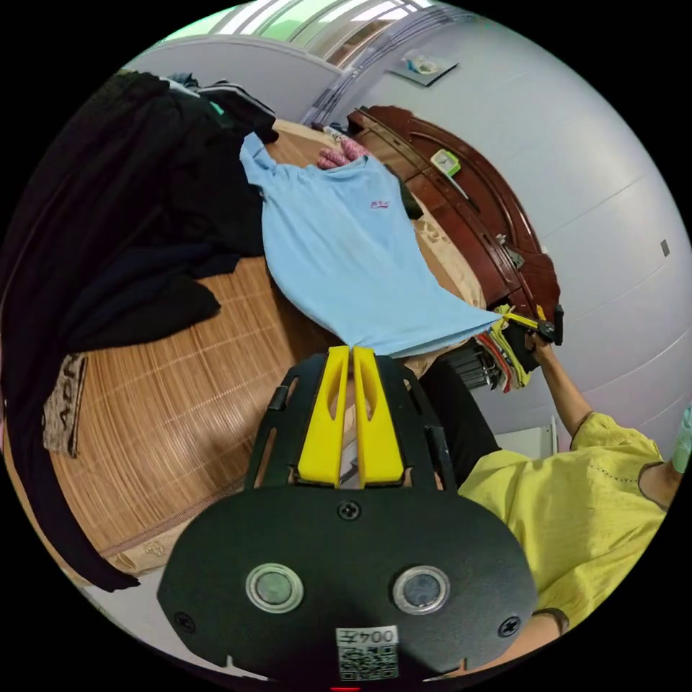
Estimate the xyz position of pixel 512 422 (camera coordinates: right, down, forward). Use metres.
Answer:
(1.287, 0.545, 1.226)

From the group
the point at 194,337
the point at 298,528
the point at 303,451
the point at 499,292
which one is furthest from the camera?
the point at 499,292

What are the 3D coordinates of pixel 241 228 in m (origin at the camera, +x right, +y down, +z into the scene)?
(-0.200, -0.232, 0.307)

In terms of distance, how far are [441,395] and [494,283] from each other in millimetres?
877

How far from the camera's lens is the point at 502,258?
0.895 metres

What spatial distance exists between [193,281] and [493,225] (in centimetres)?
150.4

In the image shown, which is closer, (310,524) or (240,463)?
(310,524)

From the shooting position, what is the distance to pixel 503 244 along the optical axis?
0.921 metres

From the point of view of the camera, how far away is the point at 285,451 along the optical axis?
65 millimetres

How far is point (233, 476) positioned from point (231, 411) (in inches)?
3.21

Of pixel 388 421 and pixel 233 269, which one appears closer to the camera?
pixel 388 421

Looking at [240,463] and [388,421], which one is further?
[240,463]

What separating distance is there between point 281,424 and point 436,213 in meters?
1.373

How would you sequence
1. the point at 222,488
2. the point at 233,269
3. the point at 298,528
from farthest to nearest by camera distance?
the point at 233,269 > the point at 222,488 > the point at 298,528

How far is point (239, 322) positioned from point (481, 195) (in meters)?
1.524

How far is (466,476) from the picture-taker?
0.385m

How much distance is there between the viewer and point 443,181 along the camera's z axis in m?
0.910

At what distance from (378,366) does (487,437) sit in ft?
1.741

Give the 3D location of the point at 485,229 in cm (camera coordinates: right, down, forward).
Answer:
(80.4, -71.8, 89.5)

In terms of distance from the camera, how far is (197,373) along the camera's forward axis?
0.713 feet

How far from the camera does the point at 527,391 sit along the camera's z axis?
45.50 inches

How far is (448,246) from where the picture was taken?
0.965 metres

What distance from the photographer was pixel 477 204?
92.9 centimetres
